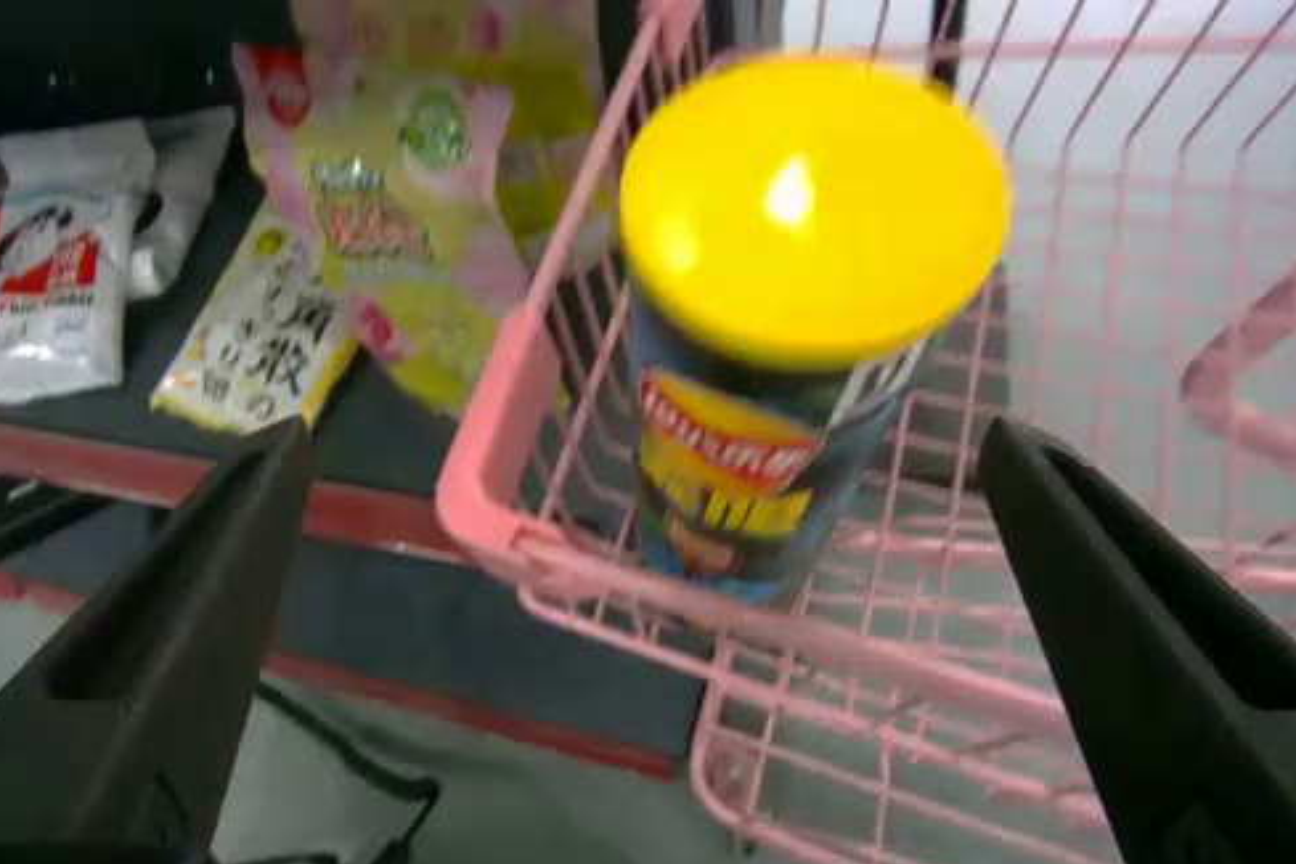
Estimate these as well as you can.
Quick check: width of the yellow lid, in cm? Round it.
About 7 cm
